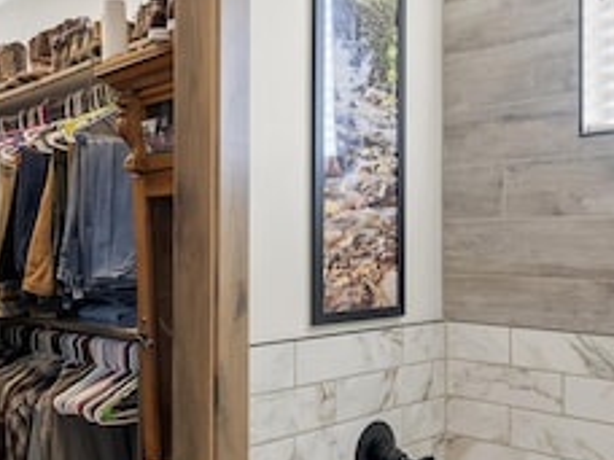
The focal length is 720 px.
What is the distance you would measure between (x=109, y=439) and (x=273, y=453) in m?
1.27

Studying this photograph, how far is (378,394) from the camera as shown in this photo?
1.75 m

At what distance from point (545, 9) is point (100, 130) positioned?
5.18 feet

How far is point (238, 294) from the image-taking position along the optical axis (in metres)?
1.42

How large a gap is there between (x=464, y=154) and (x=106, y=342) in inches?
58.8

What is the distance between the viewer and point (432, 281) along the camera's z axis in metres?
1.95

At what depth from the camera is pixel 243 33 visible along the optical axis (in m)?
1.44

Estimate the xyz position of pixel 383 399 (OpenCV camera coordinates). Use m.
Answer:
(0.18, 0.42, 1.76)

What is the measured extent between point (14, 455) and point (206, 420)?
1.67 meters

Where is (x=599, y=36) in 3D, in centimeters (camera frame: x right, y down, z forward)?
(67, -45, 175)

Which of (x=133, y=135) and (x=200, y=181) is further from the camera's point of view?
(x=133, y=135)

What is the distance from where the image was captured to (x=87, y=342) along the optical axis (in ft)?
9.02

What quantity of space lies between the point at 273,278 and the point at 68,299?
1.50 metres

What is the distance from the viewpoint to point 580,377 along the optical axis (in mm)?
1736

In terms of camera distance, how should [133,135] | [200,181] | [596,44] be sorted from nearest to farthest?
[200,181] → [596,44] → [133,135]

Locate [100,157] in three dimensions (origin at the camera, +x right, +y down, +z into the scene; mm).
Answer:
(-743, -256, 2502)

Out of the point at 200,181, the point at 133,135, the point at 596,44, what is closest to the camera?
the point at 200,181

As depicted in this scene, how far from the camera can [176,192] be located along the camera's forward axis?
1.45 m

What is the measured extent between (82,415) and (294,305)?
1221 millimetres

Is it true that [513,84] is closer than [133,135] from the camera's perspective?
Yes

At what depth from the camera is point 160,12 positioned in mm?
2227

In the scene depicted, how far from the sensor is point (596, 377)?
171 cm
